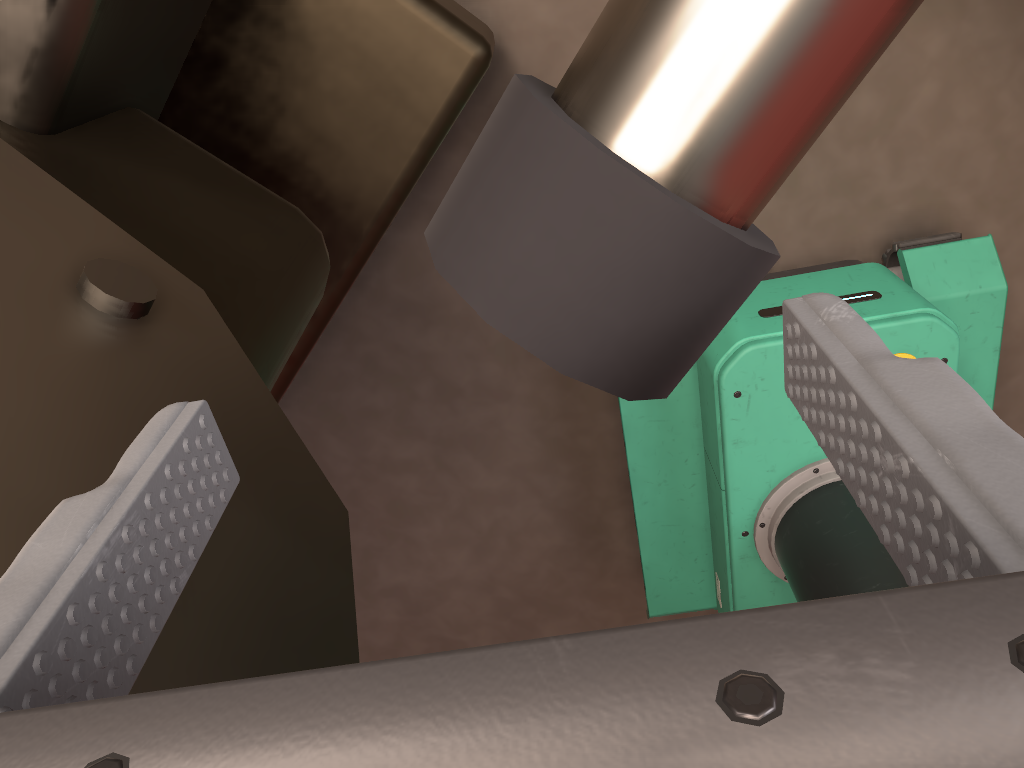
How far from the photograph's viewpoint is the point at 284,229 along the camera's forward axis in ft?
1.796

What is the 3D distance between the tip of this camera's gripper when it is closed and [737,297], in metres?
0.056

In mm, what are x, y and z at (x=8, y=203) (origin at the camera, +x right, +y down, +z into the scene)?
(-176, -63, 272)

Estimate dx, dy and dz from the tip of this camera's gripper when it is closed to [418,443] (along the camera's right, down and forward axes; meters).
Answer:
(-0.135, 0.086, 1.003)

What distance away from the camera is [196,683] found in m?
0.178

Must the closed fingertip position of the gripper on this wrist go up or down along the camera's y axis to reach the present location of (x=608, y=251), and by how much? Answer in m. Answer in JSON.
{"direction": "up", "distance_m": 0.027}

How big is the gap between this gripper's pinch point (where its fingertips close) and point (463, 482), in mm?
1049

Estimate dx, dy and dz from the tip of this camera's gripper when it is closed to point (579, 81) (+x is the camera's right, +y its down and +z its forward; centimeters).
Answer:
(1.7, -6.2, 0.3)

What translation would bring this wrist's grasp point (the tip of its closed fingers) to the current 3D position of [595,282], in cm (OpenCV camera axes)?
(1.9, -2.1, -0.4)

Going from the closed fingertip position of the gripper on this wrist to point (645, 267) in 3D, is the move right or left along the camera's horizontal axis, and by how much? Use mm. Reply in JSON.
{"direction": "right", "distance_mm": 29}

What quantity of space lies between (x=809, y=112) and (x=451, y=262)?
2.95 inches

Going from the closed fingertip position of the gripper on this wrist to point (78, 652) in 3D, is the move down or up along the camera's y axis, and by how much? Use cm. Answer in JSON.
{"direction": "down", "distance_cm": 3.4}

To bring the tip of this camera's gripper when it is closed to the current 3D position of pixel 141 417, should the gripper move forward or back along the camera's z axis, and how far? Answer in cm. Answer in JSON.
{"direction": "forward", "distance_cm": 7.9}

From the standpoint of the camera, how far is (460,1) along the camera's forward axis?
0.875m

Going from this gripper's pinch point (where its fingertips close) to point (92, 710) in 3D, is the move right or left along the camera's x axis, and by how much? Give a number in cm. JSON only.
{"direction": "left", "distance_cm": 3.3}

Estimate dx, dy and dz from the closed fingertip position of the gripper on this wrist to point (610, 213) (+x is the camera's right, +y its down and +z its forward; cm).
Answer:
(2.2, -3.4, -0.9)

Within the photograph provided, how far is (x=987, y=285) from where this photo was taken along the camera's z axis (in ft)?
2.967

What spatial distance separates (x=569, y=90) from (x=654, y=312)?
0.049 m

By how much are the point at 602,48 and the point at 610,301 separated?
0.162 ft

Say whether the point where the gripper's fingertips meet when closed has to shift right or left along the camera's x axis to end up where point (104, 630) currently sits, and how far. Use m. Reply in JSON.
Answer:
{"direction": "left", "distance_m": 0.055}
